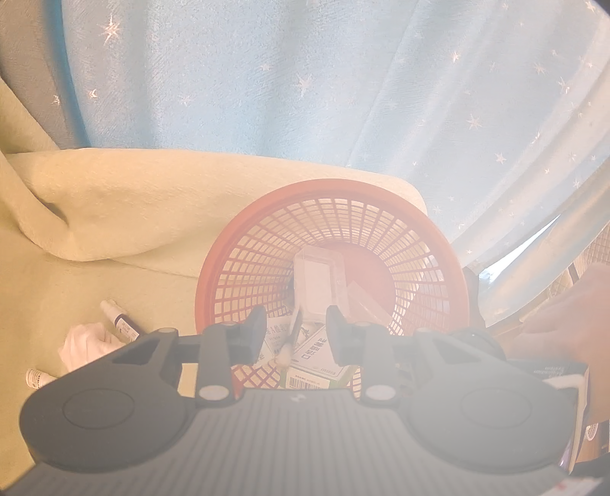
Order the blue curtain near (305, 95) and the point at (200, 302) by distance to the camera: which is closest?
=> the point at (200, 302)
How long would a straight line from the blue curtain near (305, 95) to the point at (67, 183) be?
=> 296 mm
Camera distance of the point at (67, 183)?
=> 228 mm
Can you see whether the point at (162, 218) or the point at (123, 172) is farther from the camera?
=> the point at (162, 218)
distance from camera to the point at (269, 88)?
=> 284 mm
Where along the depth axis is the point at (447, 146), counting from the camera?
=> 377 mm
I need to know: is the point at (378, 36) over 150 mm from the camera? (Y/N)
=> Y
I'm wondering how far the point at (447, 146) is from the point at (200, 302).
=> 409 mm
